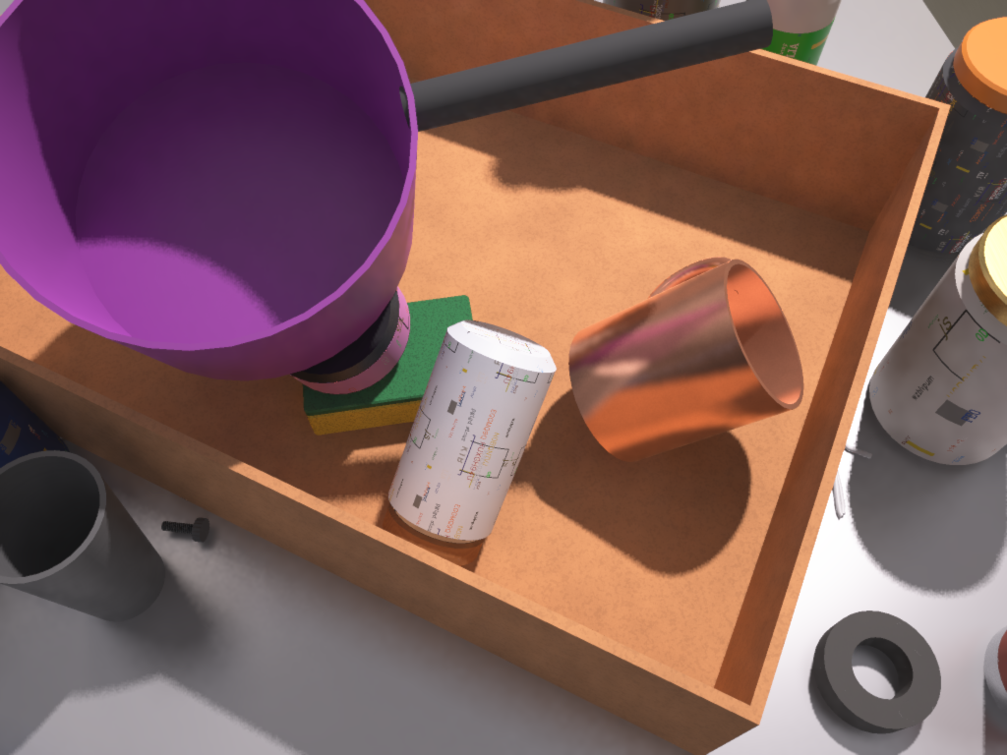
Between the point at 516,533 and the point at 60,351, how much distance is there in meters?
0.337

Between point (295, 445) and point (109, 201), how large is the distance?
180 mm

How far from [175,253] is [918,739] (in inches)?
19.23

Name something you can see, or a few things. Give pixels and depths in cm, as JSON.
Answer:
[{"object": "mug", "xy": [686, 362], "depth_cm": 43.5}, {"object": "jar", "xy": [467, 438], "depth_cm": 43.0}]

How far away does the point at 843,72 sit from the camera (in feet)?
2.333

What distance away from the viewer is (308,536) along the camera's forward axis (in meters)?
0.439

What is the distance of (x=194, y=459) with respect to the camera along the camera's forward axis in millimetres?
415

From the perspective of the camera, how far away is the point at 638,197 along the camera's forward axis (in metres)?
0.637

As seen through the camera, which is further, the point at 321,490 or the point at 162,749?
the point at 321,490

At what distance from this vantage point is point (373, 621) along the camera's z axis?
18.83 inches

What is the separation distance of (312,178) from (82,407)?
0.588 ft

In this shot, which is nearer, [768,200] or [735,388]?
[735,388]

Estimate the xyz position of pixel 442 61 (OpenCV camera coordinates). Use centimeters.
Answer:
(-5.0, -25.7, 67.5)

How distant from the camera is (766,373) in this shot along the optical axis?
491 mm

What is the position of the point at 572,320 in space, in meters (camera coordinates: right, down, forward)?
(0.048, -0.039, 0.579)

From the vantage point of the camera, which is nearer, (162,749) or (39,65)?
(39,65)

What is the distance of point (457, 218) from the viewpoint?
0.627 m

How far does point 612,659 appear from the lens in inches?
14.15
